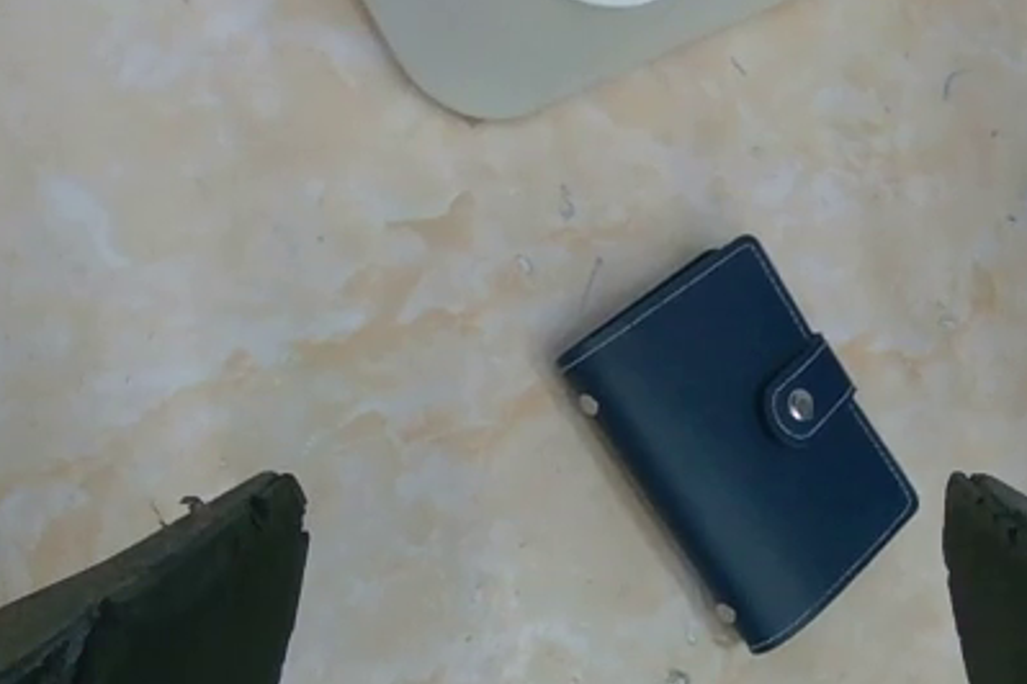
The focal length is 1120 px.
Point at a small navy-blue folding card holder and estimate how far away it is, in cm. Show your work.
Position in the image: (740, 441)
Endpoints: (648, 294), (848, 584)
Size in pixels = sqrt((848 - 648)**2 + (584 - 294)**2) = 352 px
True size ~ 10.5 cm
Distance = focal length * true size / size in pixels = 1120 * 10.5 / 352 = 33.4 cm
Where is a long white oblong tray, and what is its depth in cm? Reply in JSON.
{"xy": [490, 1], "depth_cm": 26.7}
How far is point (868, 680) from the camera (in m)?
0.354
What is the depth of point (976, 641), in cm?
13.5
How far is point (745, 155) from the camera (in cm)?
37.6
